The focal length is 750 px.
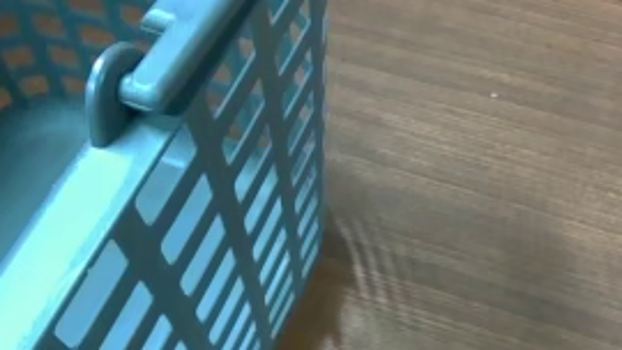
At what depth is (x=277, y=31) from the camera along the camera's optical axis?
9.13 inches

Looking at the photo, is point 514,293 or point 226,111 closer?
point 226,111

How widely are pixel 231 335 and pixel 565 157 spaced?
256mm

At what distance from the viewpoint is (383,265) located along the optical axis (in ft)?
1.413

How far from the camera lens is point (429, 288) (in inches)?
16.47

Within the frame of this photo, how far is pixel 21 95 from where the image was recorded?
48.6 centimetres

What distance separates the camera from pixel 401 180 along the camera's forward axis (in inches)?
18.20

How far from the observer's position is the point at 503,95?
490 millimetres

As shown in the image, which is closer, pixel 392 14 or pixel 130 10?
pixel 130 10

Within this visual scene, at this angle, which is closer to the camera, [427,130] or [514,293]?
[514,293]

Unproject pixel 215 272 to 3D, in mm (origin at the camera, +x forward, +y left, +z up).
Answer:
(251, 32, -33)

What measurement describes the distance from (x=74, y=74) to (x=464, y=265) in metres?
0.258

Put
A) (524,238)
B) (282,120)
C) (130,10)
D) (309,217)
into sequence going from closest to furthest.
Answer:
1. (282,120)
2. (309,217)
3. (130,10)
4. (524,238)

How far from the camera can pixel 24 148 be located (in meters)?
0.476

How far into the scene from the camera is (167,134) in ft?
0.504

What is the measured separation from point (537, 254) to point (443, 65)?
152mm

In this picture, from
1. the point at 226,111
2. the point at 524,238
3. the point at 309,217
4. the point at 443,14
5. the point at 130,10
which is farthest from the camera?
the point at 443,14

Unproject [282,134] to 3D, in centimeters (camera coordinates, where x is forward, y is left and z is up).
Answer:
(26.8, 1.0, 1.4)

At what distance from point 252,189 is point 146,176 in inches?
4.29

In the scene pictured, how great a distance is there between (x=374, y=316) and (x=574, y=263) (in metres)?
0.118

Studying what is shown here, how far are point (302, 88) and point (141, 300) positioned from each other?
102 mm

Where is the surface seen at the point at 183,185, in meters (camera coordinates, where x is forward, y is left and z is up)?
(0.197, 0.033, -0.003)

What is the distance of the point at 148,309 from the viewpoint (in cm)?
20.4
